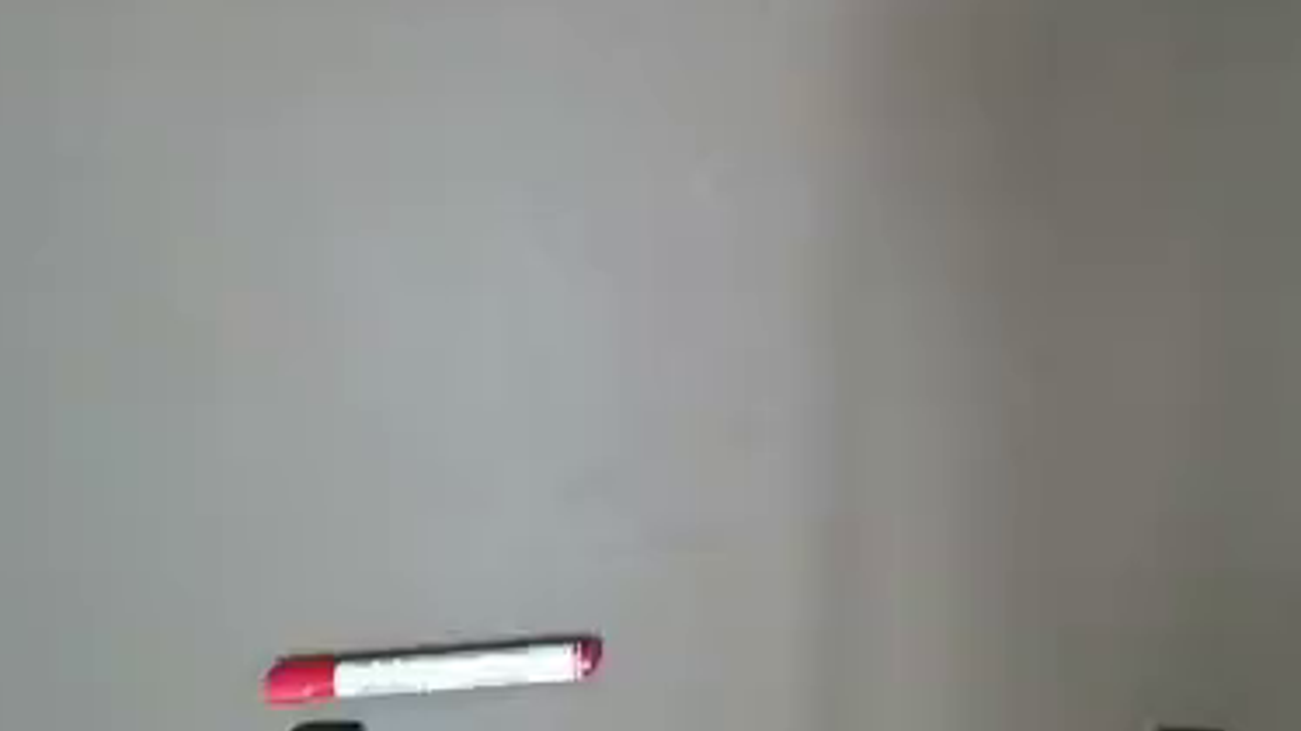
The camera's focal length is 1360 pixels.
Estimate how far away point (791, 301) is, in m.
0.573
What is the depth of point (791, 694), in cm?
61.1
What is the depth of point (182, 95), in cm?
54.5
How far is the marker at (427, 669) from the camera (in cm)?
60.4
